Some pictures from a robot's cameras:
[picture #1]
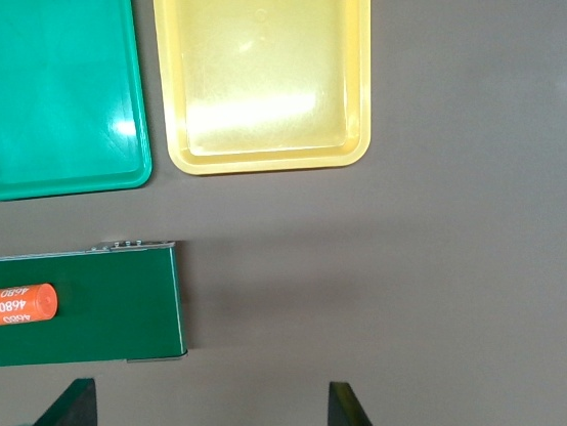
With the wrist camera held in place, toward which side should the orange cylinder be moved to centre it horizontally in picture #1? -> right
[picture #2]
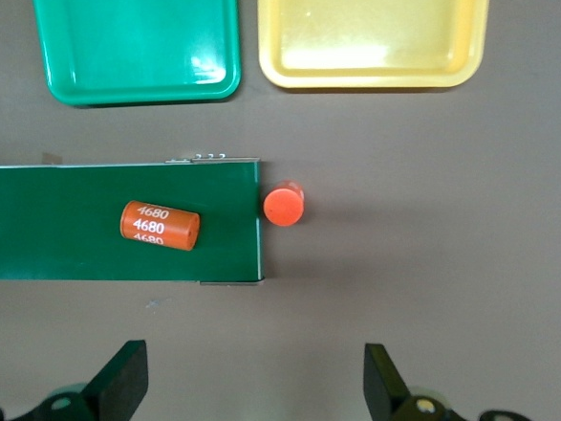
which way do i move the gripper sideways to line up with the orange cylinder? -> left
